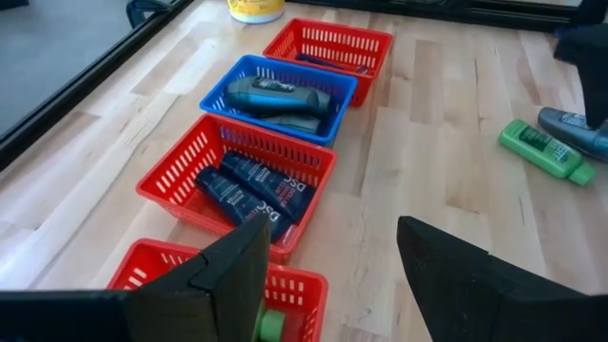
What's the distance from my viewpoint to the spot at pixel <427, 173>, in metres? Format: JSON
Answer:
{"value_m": 0.397}
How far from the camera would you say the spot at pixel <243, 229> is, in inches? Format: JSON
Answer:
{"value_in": 3.7}
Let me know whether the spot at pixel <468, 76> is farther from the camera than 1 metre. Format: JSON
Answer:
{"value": false}
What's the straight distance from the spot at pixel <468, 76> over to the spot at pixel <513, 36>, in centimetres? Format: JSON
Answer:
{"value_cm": 19.9}
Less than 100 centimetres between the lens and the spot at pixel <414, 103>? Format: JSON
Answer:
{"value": true}
